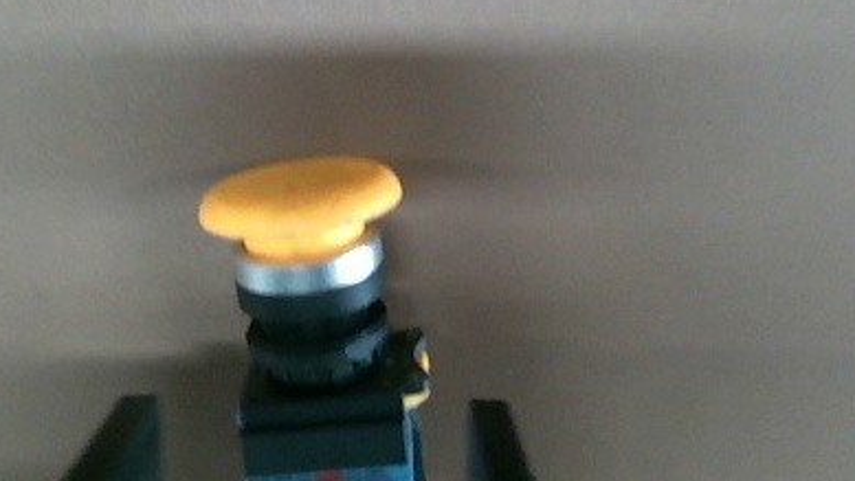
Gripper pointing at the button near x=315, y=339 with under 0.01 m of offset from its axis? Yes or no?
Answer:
no
